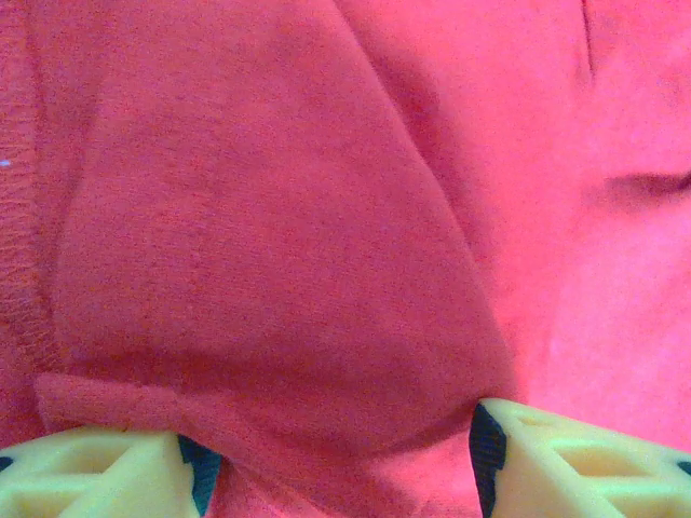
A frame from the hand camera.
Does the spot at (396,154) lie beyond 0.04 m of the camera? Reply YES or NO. YES.
